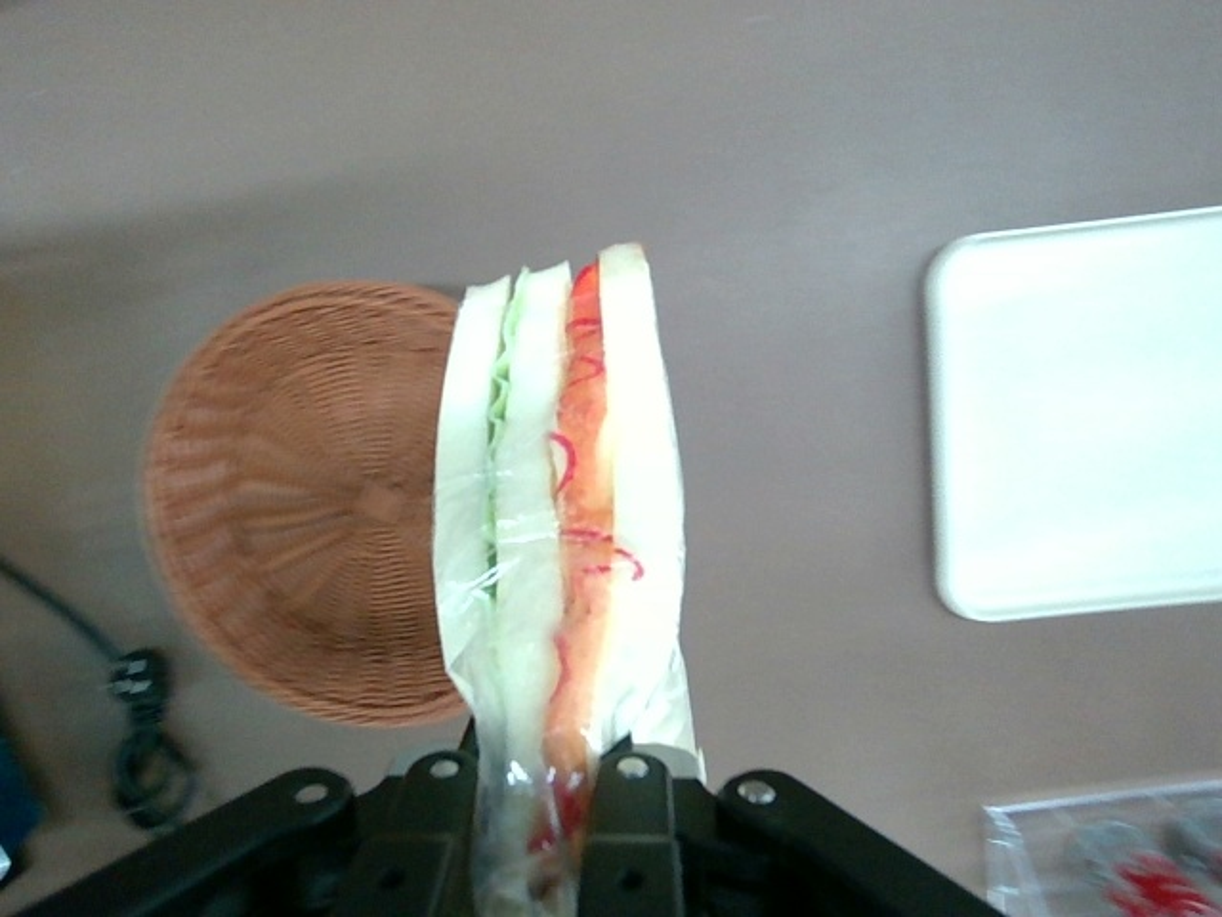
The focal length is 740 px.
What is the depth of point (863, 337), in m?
0.500
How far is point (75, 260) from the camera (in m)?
0.506
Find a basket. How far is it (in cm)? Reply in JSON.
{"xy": [294, 428], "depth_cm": 50.9}
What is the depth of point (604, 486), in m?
0.146
